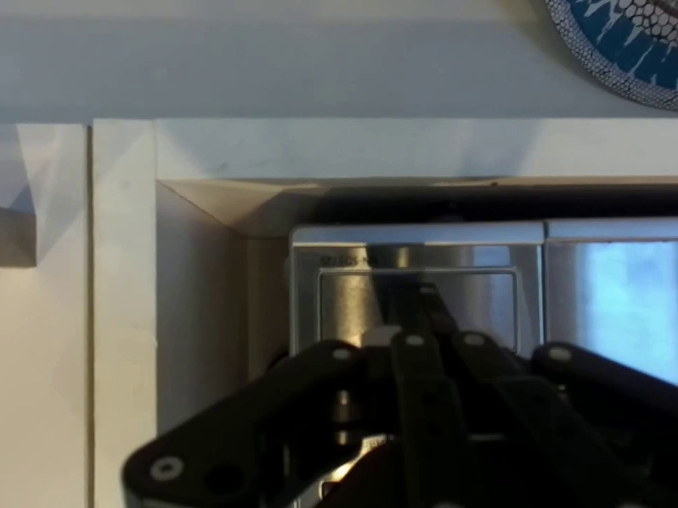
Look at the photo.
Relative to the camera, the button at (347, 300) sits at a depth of 17.3 cm.
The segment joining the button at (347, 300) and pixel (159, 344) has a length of 6.2 cm.
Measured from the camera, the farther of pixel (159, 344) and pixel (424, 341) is pixel (159, 344).
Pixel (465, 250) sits 17.5 cm from the camera.
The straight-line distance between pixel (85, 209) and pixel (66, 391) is 5.7 cm.
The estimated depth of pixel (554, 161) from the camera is 17.1 cm.
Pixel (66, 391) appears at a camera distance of 15.7 cm.
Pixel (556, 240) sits 17.7 cm from the camera.
